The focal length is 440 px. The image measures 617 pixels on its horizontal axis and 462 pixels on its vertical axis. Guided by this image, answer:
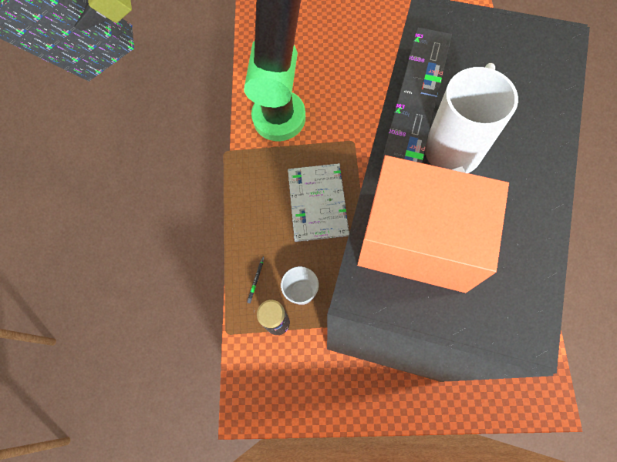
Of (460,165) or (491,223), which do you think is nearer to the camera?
(491,223)

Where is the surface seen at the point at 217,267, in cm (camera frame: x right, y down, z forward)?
(-38.0, 15.2, 184.9)

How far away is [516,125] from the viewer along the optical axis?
21.95 inches

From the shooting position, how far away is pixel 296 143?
1111mm

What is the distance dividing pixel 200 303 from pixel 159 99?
1029 mm

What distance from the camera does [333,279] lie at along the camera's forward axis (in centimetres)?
99.2

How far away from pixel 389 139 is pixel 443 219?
5.42 inches

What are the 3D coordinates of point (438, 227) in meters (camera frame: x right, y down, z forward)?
(0.122, -0.003, 0.417)

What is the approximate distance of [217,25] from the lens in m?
2.28

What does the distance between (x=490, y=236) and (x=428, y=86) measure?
8.59 inches

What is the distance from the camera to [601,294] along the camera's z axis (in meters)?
1.75

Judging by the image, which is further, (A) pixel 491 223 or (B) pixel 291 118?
(B) pixel 291 118

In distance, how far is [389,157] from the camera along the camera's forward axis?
1.454ft

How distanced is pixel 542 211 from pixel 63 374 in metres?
1.82

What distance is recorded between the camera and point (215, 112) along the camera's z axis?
82.81 inches

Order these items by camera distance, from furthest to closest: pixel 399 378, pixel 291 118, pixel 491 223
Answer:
pixel 291 118, pixel 399 378, pixel 491 223

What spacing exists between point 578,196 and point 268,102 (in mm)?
1541

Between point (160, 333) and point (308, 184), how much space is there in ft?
3.47

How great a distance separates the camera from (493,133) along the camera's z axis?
1.493ft

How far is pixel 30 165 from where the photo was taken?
2.05m

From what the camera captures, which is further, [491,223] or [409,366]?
[409,366]

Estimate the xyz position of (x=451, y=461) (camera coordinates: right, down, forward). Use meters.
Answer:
(0.320, 0.517, 0.995)

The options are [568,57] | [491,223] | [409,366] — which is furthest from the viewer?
[409,366]
